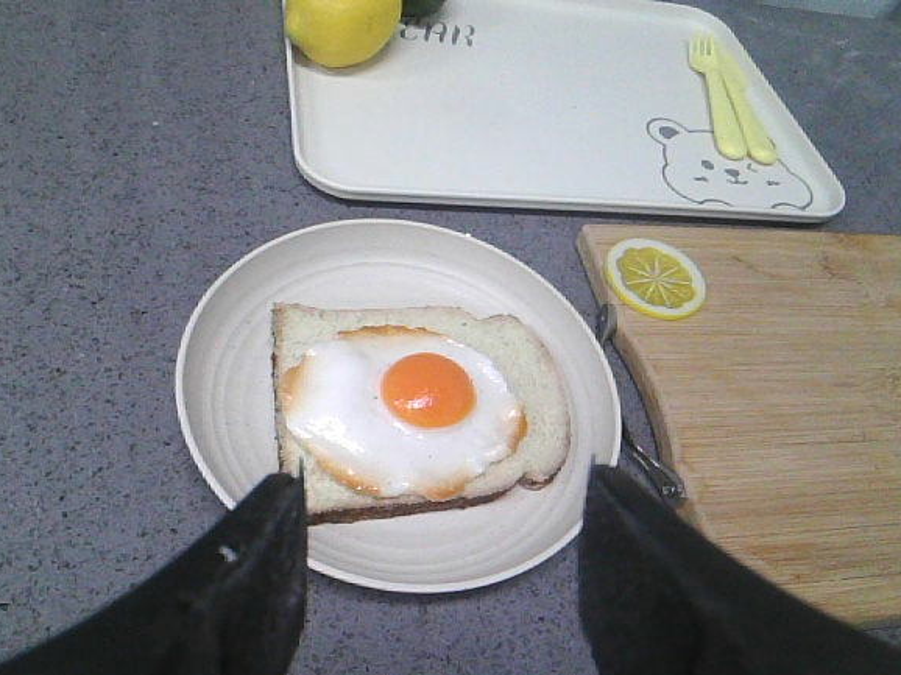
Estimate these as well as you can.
Query: What horizontal direction, left or right, takes the shallow round white plate at pixel 348,264 to the tray at pixel 566,105 in this picture?
Result: Right
Query: Does the bread have to move farther from or closer to the camera to get to the tray at pixel 566,105?
Result: Farther
Query: Is the shallow round white plate at pixel 348,264 to the left or right of the bread in the image?
Result: Left
Query: In this photo, which way must the tray at pixel 566,105 travel vertically to reach the bread: up or down?
Result: Down
Query: Is the bread thinner than 10 inches in width?
Result: Yep
